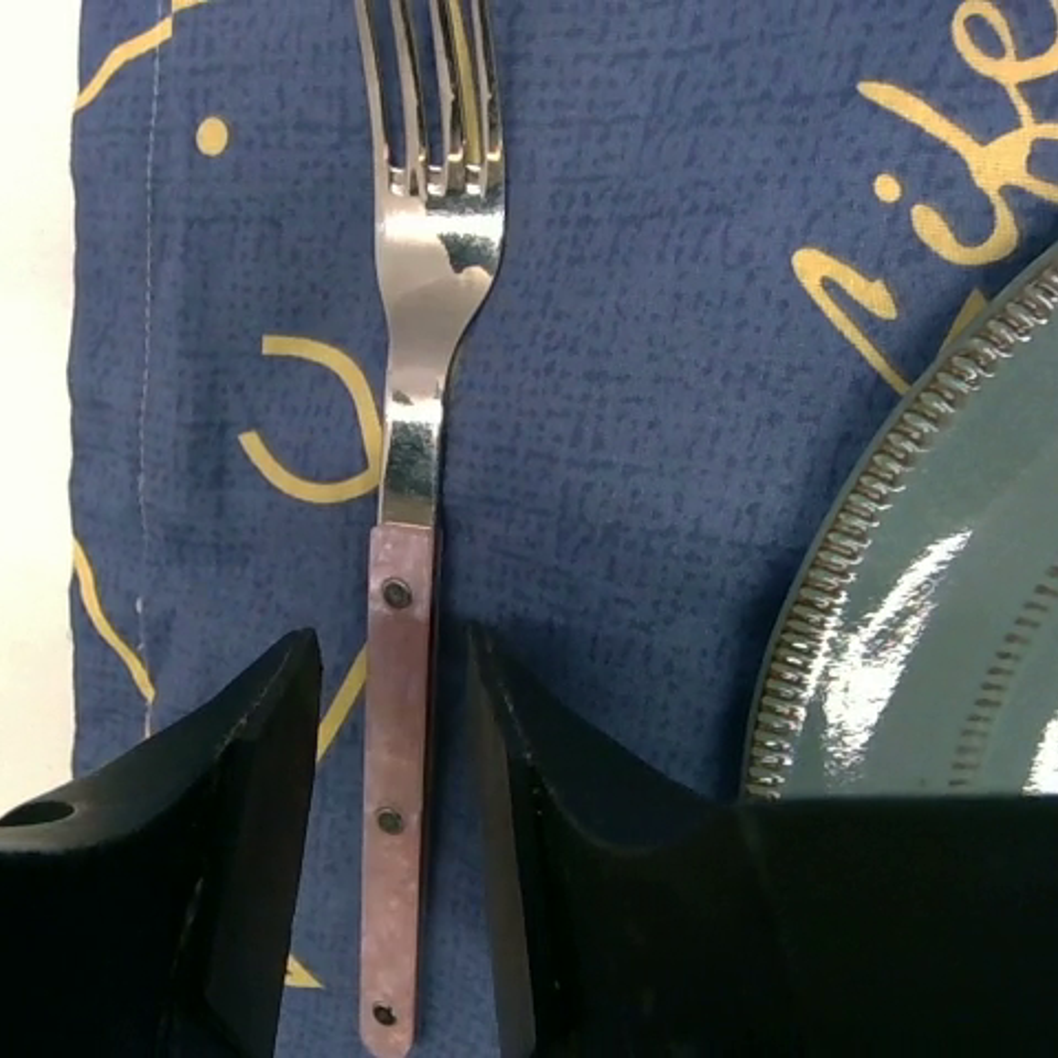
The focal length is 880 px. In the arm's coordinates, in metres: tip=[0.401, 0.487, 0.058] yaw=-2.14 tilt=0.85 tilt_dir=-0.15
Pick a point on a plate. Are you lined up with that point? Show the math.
Plate: pixel (944, 660)
Where the gripper would land if lowered vertically: (415, 636)
Error right in the picture: about 0.082 m
Error up in the picture: about 0.005 m, after correcting for the viewing angle (in raw pixels, the point is below the landing spot)
Picture right, in the arm's axes = (cos(yaw), sin(yaw)) = (cos(-2.14), sin(-2.14)) = (-0.539, -0.842)
Picture up, in the arm's axes = (-sin(yaw), cos(yaw)) = (0.842, -0.539)
Move = error right * picture right + error up * picture up = 0.082 * (-0.539, -0.842) + 0.005 * (0.842, -0.539) = (-0.040, -0.072) m
Target = tip + move = (0.401, 0.487) + (-0.040, -0.072) = (0.361, 0.415) m
Length of the move = sqrt((-0.040)^2 + (-0.072)^2) = 0.082 m
Lined up (within 0.02 m)? 0.082 >= 0.02, so no
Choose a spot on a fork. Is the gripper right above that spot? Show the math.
Fork: pixel (441, 210)
Where the gripper would land if lowered vertically: (415, 636)
Error right in the picture: about 0.007 m
Error up in the picture: about 0.072 m
Picture right, in the arm's axes = (cos(yaw), sin(yaw)) = (cos(-2.14), sin(-2.14)) = (-0.539, -0.842)
Picture up, in the arm's axes = (-sin(yaw), cos(yaw)) = (0.842, -0.539)
Move = error right * picture right + error up * picture up = 0.007 * (-0.539, -0.842) + 0.072 * (0.842, -0.539) = (0.057, -0.045) m
Target = tip + move = (0.401, 0.487) + (0.057, -0.045) = (0.458, 0.442) m
Length of the move = sqrt(0.057^2 + (-0.045)^2) = 0.073 m
Lined up (within 0.02 m)? 0.073 >= 0.02, so no
